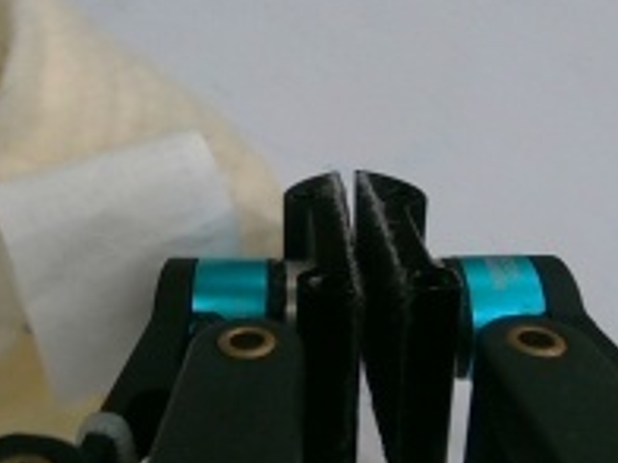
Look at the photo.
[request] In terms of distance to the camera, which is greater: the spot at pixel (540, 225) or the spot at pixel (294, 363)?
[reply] the spot at pixel (540, 225)
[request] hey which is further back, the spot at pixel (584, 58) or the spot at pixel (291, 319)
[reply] the spot at pixel (584, 58)
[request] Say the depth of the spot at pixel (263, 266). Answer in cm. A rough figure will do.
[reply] 9cm
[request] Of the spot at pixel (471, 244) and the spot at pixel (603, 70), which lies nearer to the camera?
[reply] the spot at pixel (471, 244)
